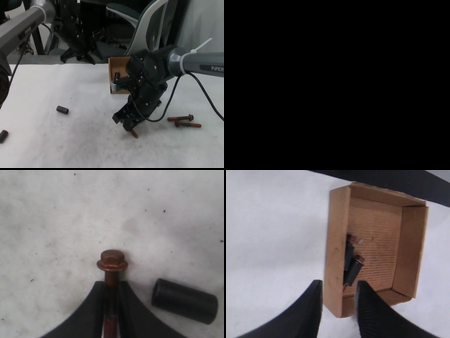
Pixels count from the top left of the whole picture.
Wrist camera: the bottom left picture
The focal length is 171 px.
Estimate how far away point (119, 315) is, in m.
0.107
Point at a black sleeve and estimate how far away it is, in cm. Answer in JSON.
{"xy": [184, 301], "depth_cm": 9.9}
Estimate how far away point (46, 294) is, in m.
0.139
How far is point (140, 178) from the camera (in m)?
0.106
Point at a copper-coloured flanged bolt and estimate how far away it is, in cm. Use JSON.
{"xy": [112, 262], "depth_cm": 10.6}
